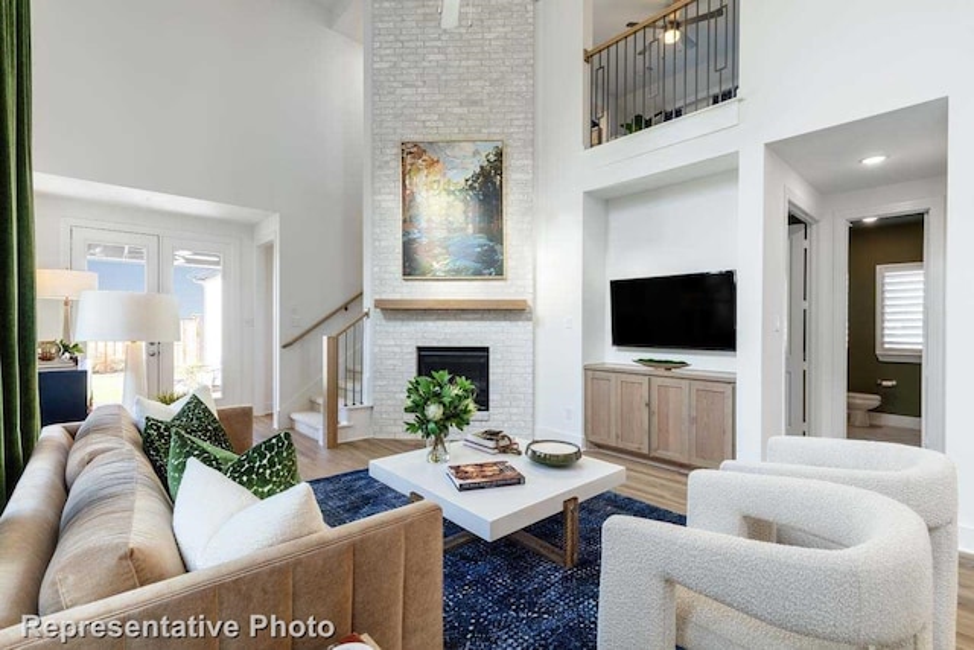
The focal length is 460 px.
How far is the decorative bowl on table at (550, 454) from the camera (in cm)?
243.2
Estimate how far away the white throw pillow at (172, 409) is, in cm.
219.9
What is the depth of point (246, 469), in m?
1.35
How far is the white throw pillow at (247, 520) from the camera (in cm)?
104.8
